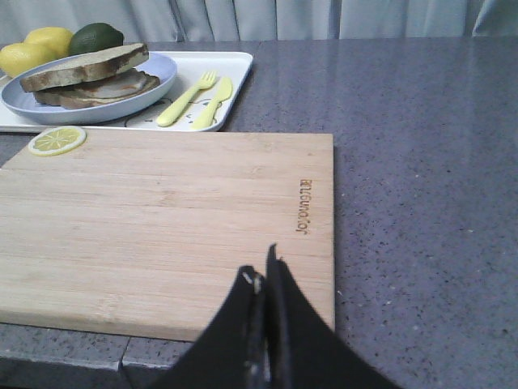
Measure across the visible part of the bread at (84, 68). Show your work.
True span ≈ 16.5 cm
Endpoints: (20, 83), (148, 54)
Apparent span = √((148 - 20)² + (83 - 54)²) = 131 px
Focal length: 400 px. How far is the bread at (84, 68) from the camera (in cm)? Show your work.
Depth = focal length × true span / apparent span = 400 × 16.5 / 131 = 50.4 cm
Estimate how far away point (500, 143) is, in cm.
41.5
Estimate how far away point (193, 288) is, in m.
0.267
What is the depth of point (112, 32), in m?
0.639
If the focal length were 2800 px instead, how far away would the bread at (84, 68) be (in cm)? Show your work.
Depth = focal length × true span / apparent span = 2800 × 16.5 / 131 = 352.7 cm
